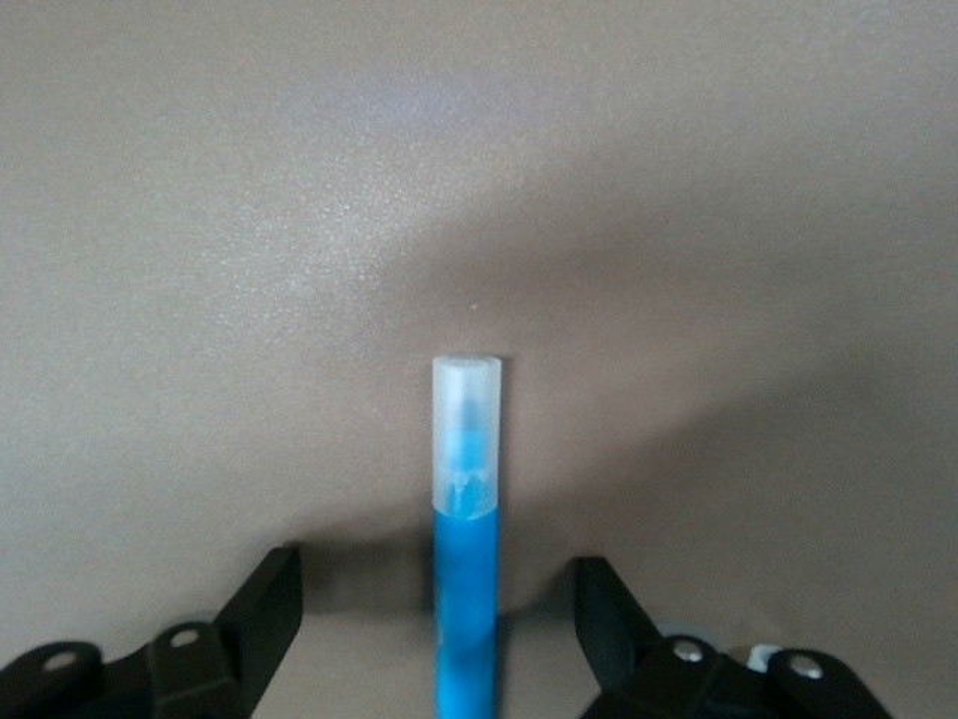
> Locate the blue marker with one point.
467,569
